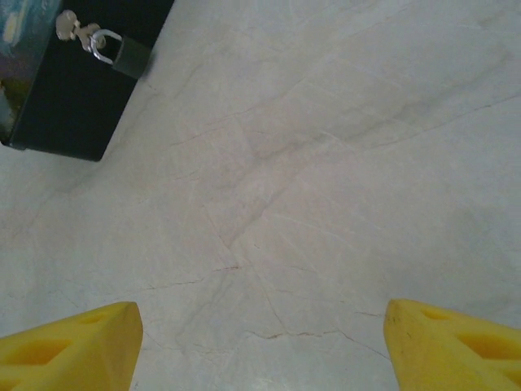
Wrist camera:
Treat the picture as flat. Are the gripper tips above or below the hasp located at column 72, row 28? Below
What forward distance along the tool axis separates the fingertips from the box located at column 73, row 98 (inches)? 9.2 in
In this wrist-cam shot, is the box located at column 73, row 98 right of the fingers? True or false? False
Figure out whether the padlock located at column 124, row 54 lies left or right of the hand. Left
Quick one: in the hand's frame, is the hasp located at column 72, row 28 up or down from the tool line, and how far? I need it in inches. Up 3.2 in
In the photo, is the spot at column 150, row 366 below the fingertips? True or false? True
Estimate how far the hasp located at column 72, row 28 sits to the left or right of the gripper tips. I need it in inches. Left 6.0 in
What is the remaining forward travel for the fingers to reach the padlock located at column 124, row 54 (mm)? 246 mm
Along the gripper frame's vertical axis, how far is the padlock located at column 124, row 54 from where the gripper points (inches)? Up 2.4 in
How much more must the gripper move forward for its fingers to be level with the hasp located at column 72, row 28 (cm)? 22.3 cm
